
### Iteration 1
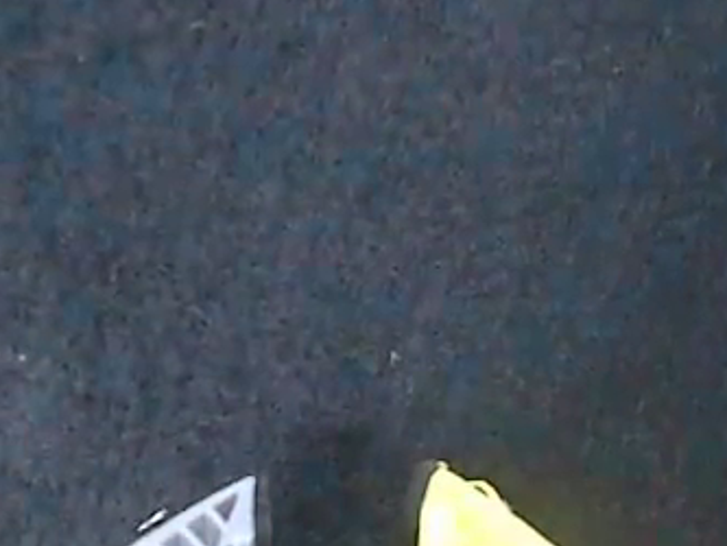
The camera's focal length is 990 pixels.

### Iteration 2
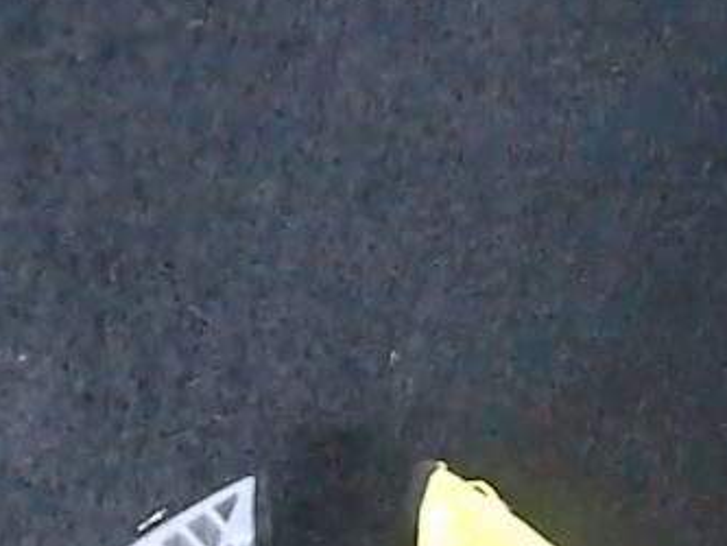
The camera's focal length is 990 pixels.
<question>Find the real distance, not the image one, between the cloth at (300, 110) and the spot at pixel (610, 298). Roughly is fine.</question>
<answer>Roughly 5 cm.</answer>
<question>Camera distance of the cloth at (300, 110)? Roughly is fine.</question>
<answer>14 cm, roughly.</answer>
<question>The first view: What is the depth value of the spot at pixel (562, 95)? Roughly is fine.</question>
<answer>Close to 15 cm.</answer>
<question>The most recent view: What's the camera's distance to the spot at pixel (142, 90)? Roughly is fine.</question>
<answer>Depth: 14 cm.</answer>
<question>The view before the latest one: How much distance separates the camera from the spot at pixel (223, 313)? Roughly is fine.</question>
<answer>Around 14 cm.</answer>
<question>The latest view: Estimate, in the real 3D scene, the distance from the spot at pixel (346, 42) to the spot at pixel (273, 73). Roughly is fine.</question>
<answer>Close to 1 cm.</answer>
